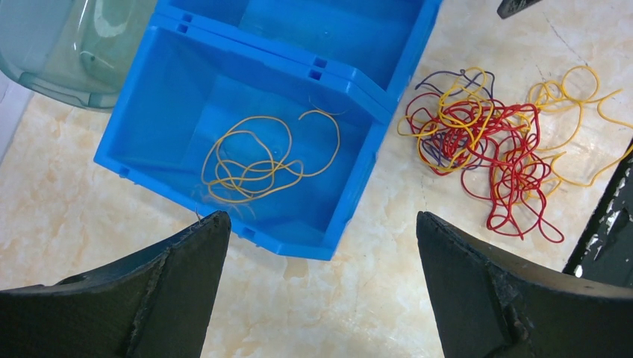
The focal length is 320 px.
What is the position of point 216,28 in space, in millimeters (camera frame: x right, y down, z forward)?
(-93, -133, 283)

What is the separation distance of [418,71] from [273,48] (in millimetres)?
171

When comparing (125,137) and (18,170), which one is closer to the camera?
(125,137)

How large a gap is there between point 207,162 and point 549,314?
1.259ft

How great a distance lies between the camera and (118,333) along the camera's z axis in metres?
0.069

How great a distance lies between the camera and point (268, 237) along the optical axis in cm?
26.2

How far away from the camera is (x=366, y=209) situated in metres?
0.359

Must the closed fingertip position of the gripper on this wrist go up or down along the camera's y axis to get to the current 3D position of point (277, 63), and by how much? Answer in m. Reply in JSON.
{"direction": "up", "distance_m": 0.117}

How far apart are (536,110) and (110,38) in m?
0.528

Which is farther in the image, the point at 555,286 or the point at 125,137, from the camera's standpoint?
the point at 125,137

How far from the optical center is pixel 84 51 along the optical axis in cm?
44.8

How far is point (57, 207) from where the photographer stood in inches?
17.43

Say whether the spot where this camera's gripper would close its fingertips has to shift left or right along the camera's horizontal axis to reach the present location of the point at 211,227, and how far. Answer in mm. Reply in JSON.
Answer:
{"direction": "left", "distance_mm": 43}

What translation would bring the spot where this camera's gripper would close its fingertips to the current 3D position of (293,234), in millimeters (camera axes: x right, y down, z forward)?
(-26, 33, 153)

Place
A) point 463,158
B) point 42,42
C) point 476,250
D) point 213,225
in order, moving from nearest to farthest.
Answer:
point 476,250 → point 213,225 → point 463,158 → point 42,42

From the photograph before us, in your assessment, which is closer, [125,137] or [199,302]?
[199,302]

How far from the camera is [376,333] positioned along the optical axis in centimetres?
34.9

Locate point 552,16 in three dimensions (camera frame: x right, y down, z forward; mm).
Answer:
(241, -170, 332)

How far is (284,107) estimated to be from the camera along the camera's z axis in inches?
15.01

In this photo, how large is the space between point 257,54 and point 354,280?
25.1 centimetres

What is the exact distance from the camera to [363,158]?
1.012ft

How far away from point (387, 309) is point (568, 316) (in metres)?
0.315

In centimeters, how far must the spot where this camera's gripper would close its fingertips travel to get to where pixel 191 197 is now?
17.7

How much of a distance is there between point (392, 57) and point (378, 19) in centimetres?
4.8

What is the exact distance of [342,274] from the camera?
36.0cm

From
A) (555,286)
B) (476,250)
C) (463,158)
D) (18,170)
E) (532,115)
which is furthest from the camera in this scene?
(18,170)

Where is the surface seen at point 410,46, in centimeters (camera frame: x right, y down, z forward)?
(8.5, -12.7, 30.7)
